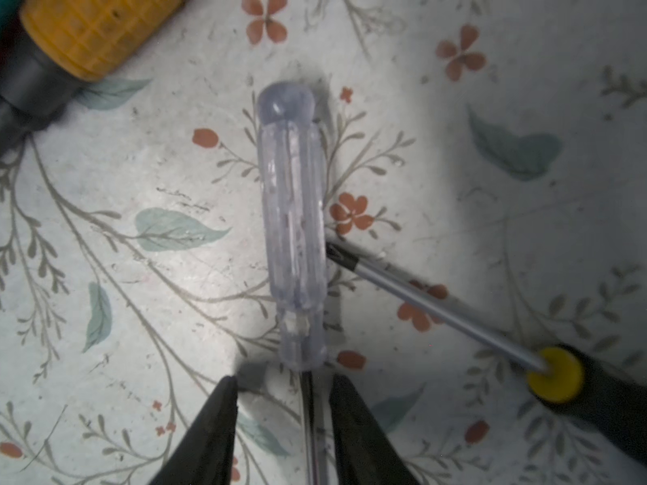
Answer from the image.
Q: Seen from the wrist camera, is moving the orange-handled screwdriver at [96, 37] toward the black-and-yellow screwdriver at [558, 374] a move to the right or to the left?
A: right
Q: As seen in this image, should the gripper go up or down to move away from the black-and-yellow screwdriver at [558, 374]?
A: down
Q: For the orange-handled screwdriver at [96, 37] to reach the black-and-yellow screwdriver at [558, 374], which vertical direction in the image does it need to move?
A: down
